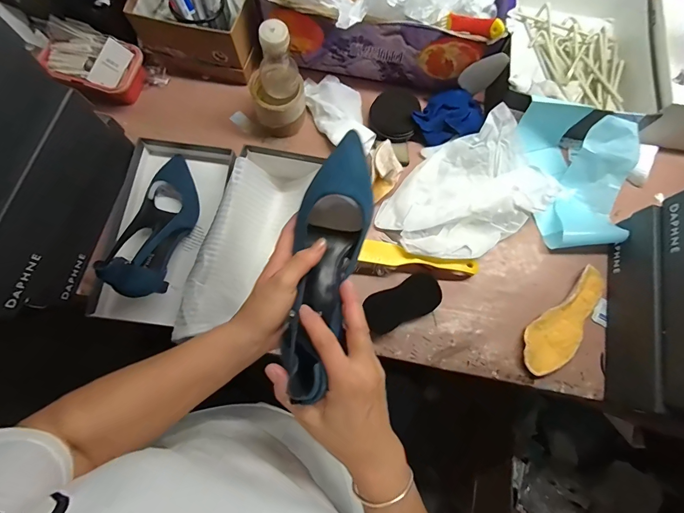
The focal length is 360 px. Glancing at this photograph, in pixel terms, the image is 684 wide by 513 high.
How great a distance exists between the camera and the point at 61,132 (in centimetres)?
45.8

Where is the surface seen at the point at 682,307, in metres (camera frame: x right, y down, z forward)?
(0.448, 0.067, 0.475)

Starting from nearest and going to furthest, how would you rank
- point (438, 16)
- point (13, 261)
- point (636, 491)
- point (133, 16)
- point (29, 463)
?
1. point (29, 463)
2. point (13, 261)
3. point (438, 16)
4. point (133, 16)
5. point (636, 491)

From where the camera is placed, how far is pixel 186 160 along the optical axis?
625mm

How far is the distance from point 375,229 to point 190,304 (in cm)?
31.0

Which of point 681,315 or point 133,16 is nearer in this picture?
point 681,315

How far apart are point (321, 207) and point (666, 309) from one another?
0.498m

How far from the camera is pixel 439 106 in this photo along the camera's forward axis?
63.3 cm

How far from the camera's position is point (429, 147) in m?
0.650

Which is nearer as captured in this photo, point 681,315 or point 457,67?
point 681,315

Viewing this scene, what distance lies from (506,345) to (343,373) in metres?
0.379

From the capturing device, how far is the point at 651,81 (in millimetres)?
606

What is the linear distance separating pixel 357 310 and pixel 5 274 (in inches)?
16.97

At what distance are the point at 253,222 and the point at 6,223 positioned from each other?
295 mm

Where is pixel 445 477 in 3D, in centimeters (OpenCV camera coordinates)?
(31.0, 66.1, 107.9)

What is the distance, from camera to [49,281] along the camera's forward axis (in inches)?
20.23

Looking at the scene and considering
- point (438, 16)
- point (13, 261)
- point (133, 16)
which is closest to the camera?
point (13, 261)

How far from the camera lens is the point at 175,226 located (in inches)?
21.51

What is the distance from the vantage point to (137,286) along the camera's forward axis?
489 millimetres

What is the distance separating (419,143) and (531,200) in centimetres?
21.5

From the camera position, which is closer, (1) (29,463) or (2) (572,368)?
(1) (29,463)

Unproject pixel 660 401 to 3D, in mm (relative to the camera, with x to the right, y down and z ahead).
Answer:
(414, 189, 469)

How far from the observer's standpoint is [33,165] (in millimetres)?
435
